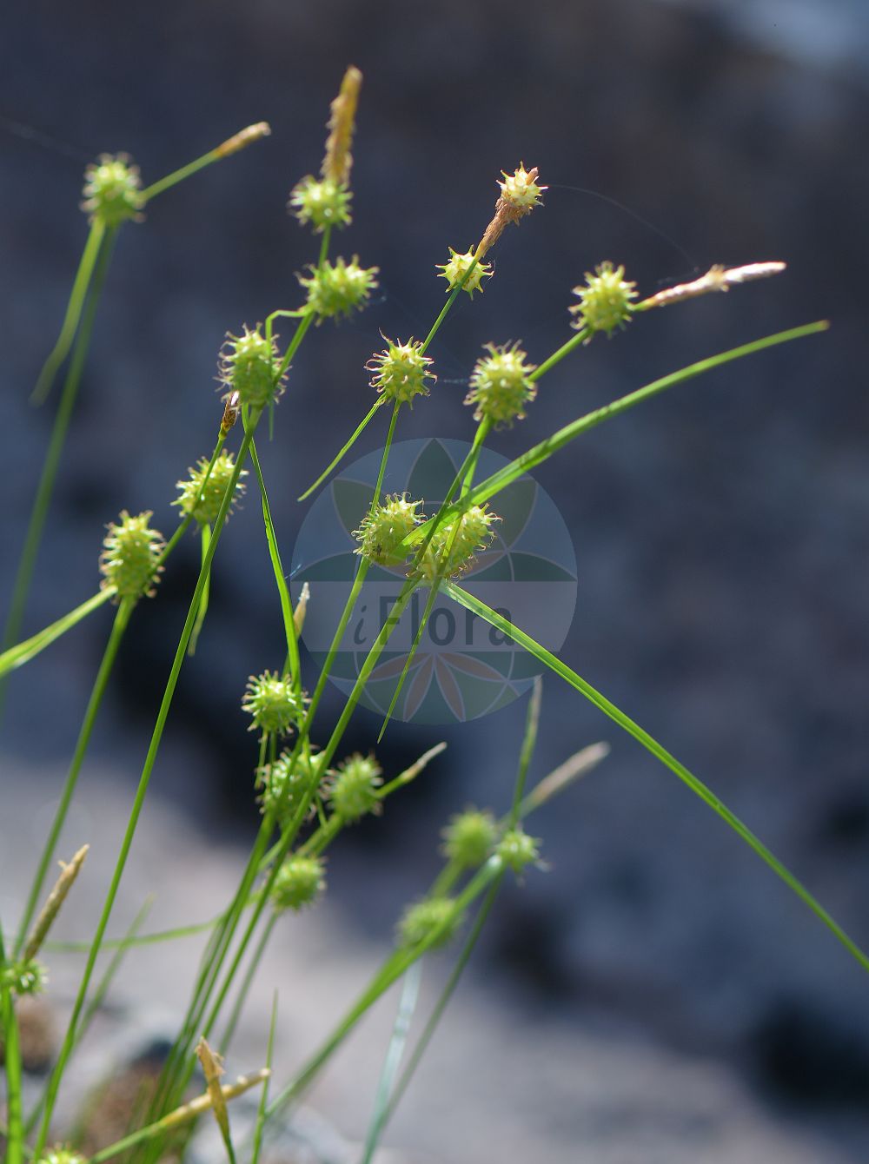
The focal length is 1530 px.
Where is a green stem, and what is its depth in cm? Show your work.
Position in the image: (139, 798)
Edges: (40, 1154), (255, 420)
Size in pixels = √((255 - 40)² + (1154 - 420)²) = 765 px
True size ≈ 6.1 cm
Depth = focal length · true size / size in pixels = 1530 · 6.1 / 765 = 12.2 cm
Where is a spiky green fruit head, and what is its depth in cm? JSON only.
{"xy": [132, 557], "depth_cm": 12.5}
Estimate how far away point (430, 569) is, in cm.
11.3
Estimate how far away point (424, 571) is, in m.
0.113
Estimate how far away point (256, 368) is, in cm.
11.3
